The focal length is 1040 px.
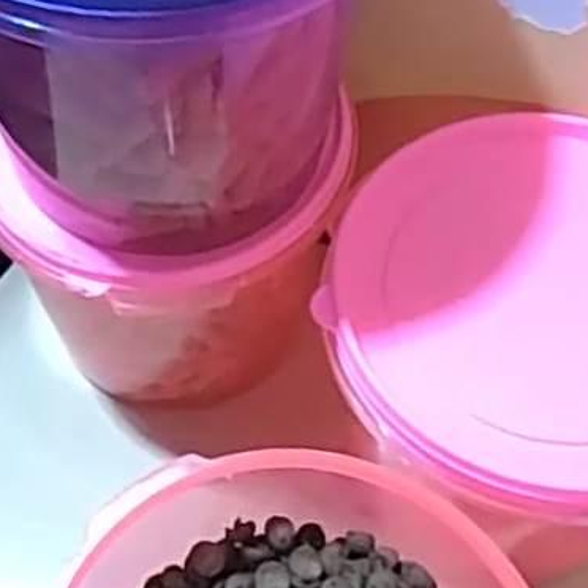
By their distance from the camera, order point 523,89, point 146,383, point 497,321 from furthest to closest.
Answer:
1. point 146,383
2. point 523,89
3. point 497,321

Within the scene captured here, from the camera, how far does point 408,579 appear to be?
484 millimetres

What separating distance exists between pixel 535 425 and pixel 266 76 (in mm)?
195

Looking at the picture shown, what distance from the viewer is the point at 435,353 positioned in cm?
49.1

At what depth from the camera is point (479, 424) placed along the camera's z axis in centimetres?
47.3

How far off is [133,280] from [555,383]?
0.205 meters

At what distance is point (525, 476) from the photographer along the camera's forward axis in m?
0.461

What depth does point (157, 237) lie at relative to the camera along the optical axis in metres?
0.503

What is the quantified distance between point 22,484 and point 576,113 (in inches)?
15.95

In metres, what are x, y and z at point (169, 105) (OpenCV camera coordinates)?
(-0.051, -0.078, 0.423)

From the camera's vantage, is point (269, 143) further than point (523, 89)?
No

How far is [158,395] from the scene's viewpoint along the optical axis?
642mm

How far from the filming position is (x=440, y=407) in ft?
1.560

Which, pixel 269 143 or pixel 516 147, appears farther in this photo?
pixel 516 147

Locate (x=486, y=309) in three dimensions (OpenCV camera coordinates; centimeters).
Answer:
(9.1, 0.7, 50.6)

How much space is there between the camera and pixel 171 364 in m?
0.631

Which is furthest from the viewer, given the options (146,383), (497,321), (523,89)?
(146,383)

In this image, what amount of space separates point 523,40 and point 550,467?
0.724ft

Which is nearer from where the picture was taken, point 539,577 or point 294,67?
point 294,67

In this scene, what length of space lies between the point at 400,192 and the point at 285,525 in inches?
6.87

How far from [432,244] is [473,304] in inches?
1.47

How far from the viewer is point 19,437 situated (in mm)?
680

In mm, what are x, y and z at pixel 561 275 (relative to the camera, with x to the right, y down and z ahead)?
(130, -9, 518)
